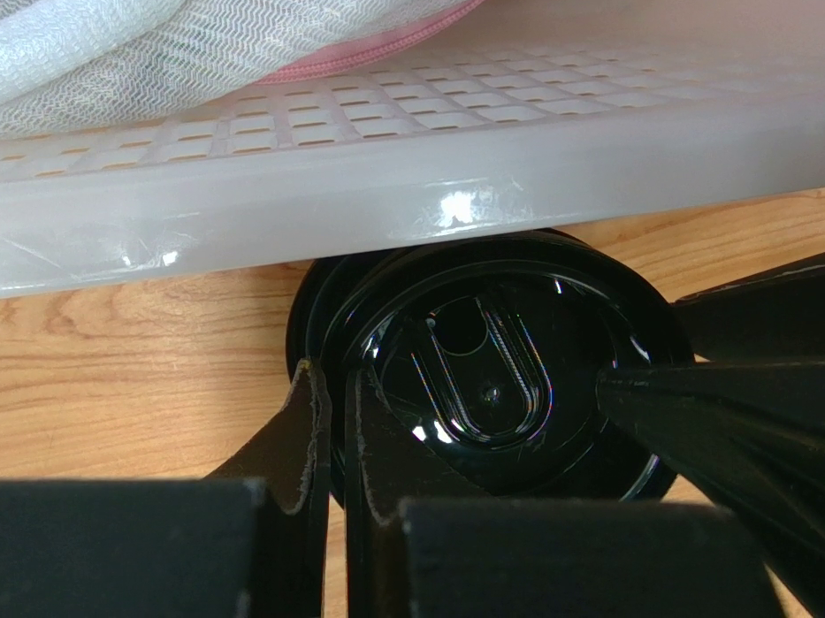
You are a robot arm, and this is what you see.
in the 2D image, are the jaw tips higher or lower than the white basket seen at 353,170 lower
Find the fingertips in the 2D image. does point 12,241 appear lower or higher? higher
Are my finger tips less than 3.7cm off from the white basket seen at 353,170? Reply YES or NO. NO
